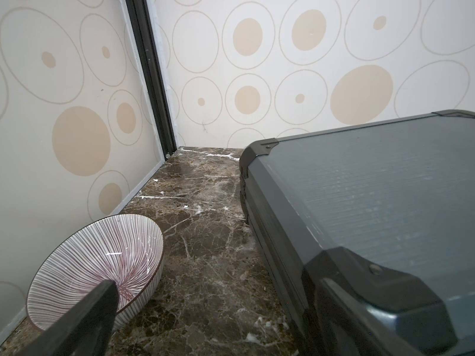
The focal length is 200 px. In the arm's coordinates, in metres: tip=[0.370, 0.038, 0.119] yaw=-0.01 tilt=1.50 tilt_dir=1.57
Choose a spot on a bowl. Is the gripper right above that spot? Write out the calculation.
Bowl: pixel (99, 255)
Where the gripper would land: (217, 306)
Error right in the image ≈ -0.140 m
Error up in the image ≈ 0.096 m
Image right, in the arm's axes = (cos(yaw), sin(yaw)) = (cos(-0.01), sin(-0.01)) = (1.000, -0.010)
Image up, in the arm's axes = (-sin(yaw), cos(yaw)) = (0.010, 1.000)
Move = error right × image right + error up × image up = -0.140 × (1.000, -0.010) + 0.096 × (0.010, 1.000) = (-0.139, 0.097) m
New position = tip + move = (0.370, 0.038) + (-0.139, 0.097) = (0.231, 0.135) m
Length of the move = √((-0.139)² + 0.097²) = 0.169 m
Lined up (within 0.02 m)? 0.169 ≥ 0.02, so no
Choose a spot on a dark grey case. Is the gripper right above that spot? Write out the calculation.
Dark grey case: pixel (380, 200)
Where the gripper would land: (217, 306)
Error right in the image ≈ 0.125 m
Error up in the image ≈ 0.066 m
Image right, in the arm's axes = (cos(yaw), sin(yaw)) = (cos(-0.01), sin(-0.01)) = (1.000, -0.010)
Image up, in the arm's axes = (-sin(yaw), cos(yaw)) = (0.010, 1.000)
Move = error right × image right + error up × image up = 0.125 × (1.000, -0.010) + 0.066 × (0.010, 1.000) = (0.126, 0.065) m
New position = tip + move = (0.370, 0.038) + (0.126, 0.065) = (0.496, 0.103) m
Length of the move = √(0.126² + 0.065²) = 0.142 m
Lined up (within 0.02 m)? 0.142 ≥ 0.02, so no
